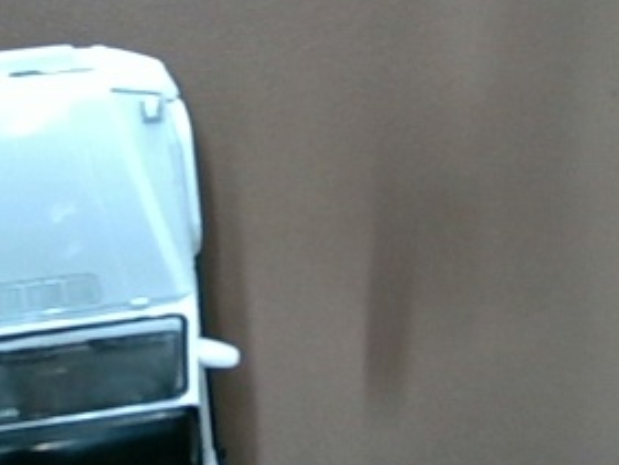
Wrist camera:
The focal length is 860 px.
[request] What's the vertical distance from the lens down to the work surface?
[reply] The camera is 161 mm above the work surface.
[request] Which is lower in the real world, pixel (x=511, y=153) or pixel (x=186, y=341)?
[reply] The one that's lower is pixel (x=511, y=153).
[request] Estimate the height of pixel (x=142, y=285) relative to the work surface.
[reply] Relative to the work surface, the height of pixel (x=142, y=285) is 28 mm.
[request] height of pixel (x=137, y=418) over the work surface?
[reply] Pixel (x=137, y=418) is 44 mm above the work surface.
